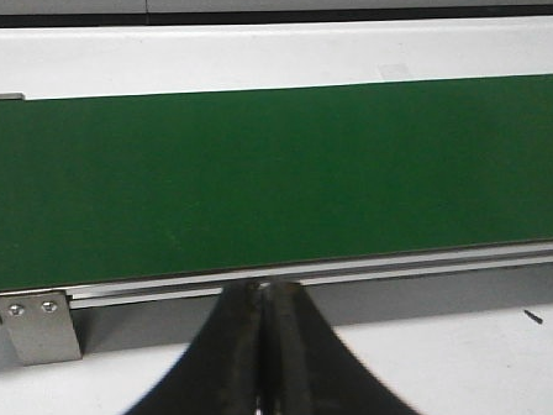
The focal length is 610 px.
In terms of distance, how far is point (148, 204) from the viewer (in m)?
0.351

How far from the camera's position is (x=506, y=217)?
368 mm

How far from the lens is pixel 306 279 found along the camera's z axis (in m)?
0.342

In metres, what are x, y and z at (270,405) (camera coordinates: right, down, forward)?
(-0.001, 0.033, 0.102)

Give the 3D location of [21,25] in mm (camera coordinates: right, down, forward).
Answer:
(-243, -174, 574)

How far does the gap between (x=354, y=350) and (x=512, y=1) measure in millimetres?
462

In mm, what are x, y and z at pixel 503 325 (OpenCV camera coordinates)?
(147, 76, 405)

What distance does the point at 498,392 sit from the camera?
374mm

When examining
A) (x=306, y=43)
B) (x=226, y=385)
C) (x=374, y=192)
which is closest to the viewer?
(x=226, y=385)

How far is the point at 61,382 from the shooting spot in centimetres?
35.1

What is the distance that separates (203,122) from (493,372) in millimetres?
241

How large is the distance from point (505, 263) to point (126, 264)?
0.220 metres

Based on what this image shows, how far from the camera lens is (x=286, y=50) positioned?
23.16 inches

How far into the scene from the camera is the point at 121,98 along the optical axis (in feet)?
1.348

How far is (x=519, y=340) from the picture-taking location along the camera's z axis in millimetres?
399

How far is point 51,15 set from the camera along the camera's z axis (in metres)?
0.577

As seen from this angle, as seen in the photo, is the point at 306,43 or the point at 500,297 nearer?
the point at 500,297

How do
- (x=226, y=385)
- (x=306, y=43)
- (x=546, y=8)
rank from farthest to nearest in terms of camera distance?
(x=546, y=8), (x=306, y=43), (x=226, y=385)

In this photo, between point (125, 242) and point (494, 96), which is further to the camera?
point (494, 96)

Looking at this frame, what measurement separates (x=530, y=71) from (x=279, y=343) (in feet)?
1.926

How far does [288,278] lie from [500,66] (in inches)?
15.05

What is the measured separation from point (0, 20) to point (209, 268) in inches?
15.50
